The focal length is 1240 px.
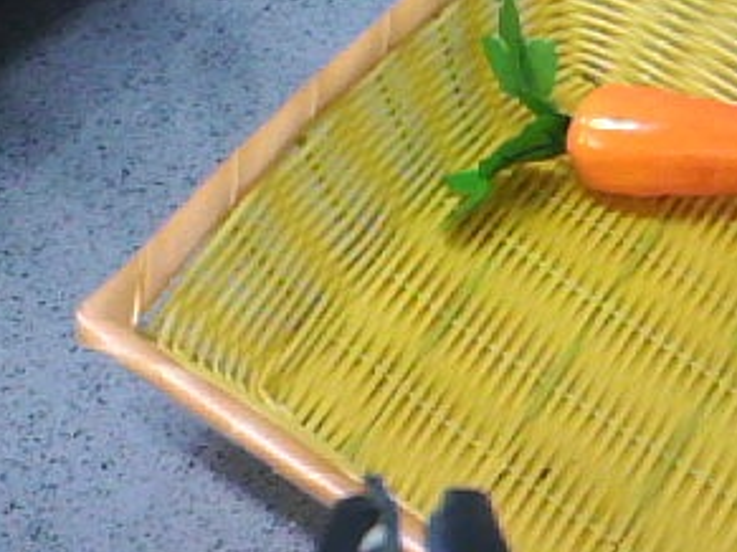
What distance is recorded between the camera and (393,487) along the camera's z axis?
385 mm

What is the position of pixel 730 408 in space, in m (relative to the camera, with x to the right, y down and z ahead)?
(0.121, 0.044, 0.412)

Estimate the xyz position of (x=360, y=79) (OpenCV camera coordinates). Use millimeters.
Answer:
(-3, -68, 429)

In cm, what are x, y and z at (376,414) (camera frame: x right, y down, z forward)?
(0.3, 4.5, 40.2)

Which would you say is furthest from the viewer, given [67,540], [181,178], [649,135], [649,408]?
[181,178]

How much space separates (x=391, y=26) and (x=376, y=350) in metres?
0.117

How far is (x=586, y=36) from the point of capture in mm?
507

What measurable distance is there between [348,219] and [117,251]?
89 mm

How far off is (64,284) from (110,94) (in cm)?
10.1

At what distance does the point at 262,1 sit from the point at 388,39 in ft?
0.436

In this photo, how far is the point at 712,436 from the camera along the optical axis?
406 millimetres

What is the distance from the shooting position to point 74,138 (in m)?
0.493

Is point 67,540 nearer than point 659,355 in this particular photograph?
Yes

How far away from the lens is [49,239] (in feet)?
1.503

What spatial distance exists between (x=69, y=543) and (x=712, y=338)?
224mm

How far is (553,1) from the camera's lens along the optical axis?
50.3cm

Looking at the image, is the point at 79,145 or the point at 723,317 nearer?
the point at 723,317

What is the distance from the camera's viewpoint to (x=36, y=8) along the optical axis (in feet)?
1.777

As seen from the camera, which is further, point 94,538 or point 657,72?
point 657,72

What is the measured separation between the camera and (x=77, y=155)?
1.596 ft

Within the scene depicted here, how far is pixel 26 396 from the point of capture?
0.414m

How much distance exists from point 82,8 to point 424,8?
0.174m

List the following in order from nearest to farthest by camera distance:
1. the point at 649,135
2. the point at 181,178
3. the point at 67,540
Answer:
the point at 67,540 < the point at 649,135 < the point at 181,178
